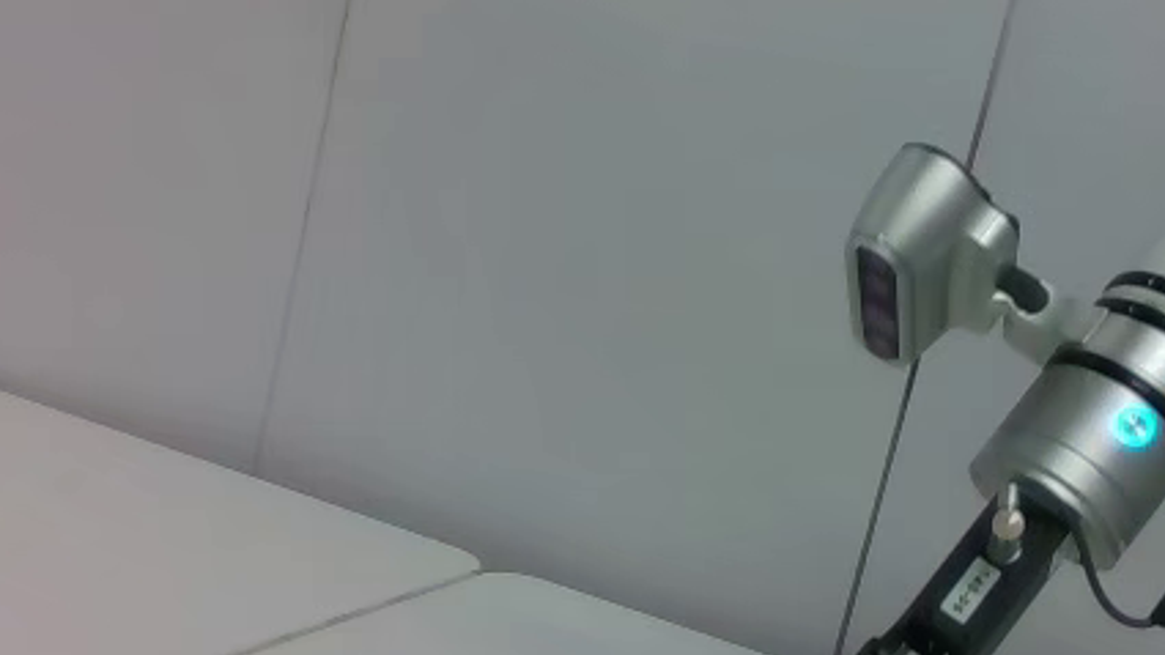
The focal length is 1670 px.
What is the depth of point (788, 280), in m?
0.846
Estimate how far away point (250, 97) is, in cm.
91.3
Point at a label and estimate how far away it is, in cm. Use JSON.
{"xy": [969, 593], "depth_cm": 52.3}
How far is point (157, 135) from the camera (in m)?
0.931
